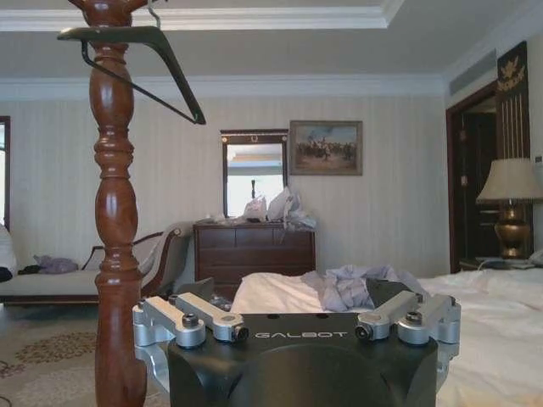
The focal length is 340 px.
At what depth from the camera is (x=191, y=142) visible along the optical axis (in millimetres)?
3701

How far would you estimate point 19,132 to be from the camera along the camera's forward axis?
3662 millimetres

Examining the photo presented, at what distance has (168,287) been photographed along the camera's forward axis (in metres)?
3.208

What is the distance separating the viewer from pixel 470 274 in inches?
67.26

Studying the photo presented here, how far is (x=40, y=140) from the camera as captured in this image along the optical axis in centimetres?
366.5

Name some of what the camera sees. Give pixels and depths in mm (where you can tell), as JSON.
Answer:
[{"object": "clothes hanger", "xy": [140, 64]}, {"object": "post", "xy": [114, 230], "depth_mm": 649}]

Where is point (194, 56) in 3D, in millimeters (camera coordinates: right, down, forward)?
(-754, -1462, 3195)

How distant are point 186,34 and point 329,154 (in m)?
1.861

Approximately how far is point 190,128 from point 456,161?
294.3cm

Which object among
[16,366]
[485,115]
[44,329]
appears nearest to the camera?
[16,366]

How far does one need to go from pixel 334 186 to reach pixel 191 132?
1.697 meters

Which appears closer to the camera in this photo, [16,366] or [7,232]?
[16,366]

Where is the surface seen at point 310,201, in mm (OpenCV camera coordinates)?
(417, -78, 3712)

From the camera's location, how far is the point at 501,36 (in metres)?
2.809

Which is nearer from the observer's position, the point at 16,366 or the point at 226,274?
the point at 16,366

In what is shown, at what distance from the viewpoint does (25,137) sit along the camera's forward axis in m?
3.662

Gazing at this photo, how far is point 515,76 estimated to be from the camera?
265.4 centimetres

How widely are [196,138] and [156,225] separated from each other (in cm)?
105.0
